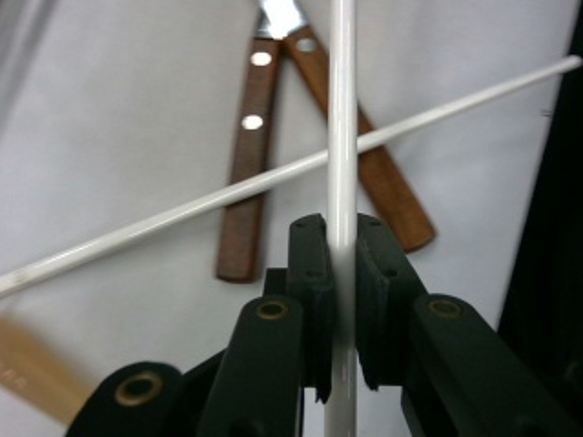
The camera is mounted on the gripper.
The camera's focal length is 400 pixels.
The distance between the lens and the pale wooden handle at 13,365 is 6 inches.
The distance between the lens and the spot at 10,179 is 7 inches.
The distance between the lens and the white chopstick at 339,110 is 4 inches.
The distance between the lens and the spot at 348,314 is 4 inches.
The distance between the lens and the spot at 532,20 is 6 inches.
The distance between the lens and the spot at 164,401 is 2 inches.
